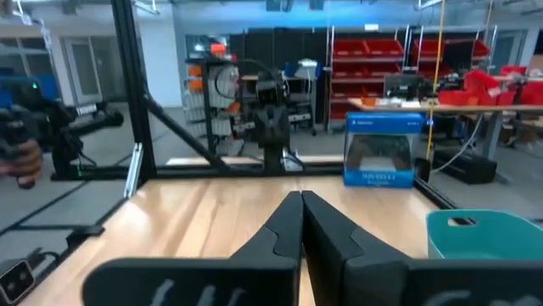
### When the teal bin at [502, 237] is dragged toward the photo's centre, which side of it leads, left or right?
left

### Which way should the camera pan to push the blue controller box at [382, 135] out of the frame as quickly as possible: left or right?
left

### If the camera turned toward the blue controller box at [382, 135] and badly overshot, from which edge of the view would the blue controller box at [382, 135] leave, right or left?
left

